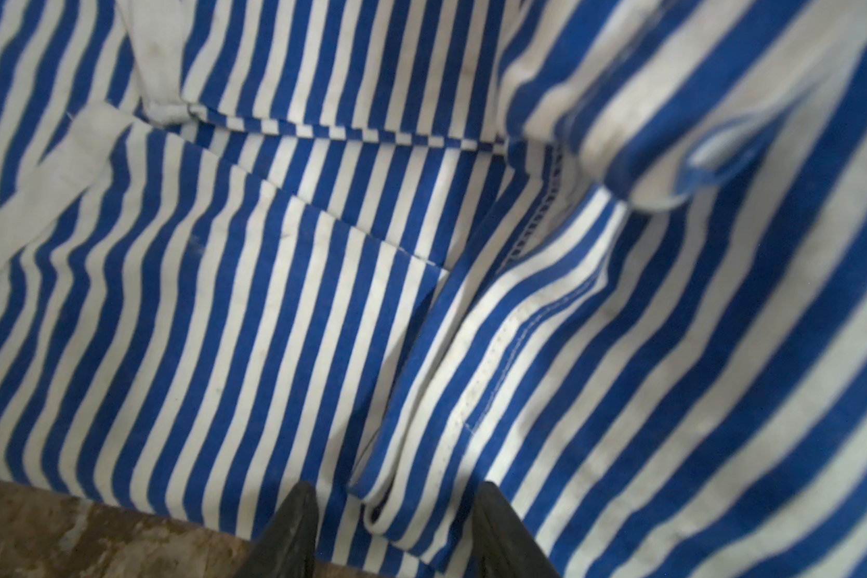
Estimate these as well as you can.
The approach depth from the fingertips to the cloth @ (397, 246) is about 4 centimeters.
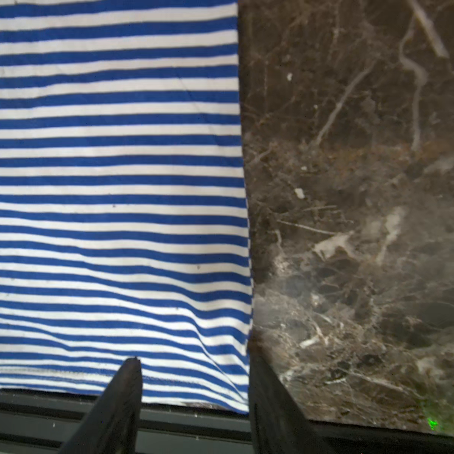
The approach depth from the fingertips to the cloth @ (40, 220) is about 7 centimeters.
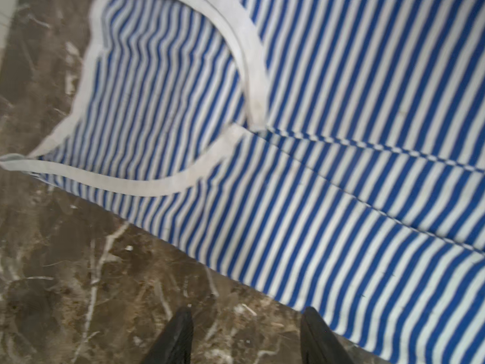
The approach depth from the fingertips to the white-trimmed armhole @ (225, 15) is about 12 centimeters.
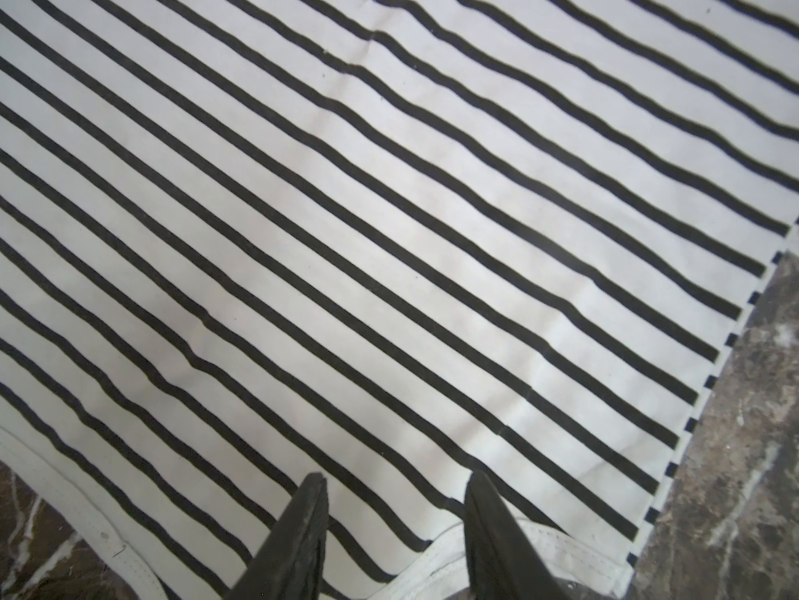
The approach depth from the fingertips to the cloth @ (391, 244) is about 9 centimeters.
